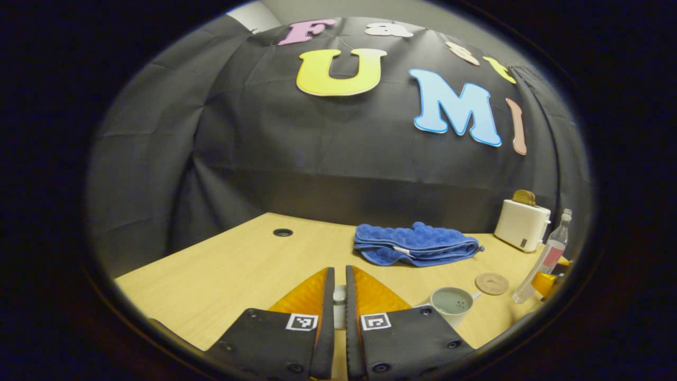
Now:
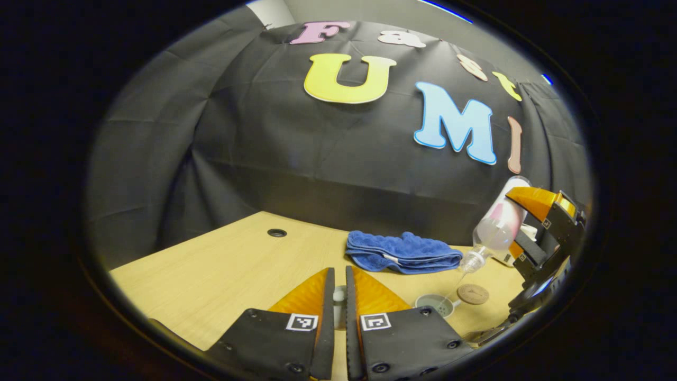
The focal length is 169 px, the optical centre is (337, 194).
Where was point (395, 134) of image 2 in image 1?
[395, 122]
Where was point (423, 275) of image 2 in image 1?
[438, 267]
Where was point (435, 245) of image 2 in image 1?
[448, 234]
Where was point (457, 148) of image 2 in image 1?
[460, 131]
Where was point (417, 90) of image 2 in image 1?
[411, 77]
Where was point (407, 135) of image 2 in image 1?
[407, 122]
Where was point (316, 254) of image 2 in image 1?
[323, 251]
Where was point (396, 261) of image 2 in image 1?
[408, 253]
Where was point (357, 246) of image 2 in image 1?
[365, 240]
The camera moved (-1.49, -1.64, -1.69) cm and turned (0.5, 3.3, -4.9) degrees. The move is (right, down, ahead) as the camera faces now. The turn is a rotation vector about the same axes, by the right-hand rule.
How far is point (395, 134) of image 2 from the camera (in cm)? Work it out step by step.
Same point in image 1: (395, 122)
Lens distortion: too large to triangulate
Depth by eye: about 52.9 cm
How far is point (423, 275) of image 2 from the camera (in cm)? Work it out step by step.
Same point in image 1: (438, 267)
Lens distortion: too large to triangulate
Depth by eye: about 34.2 cm
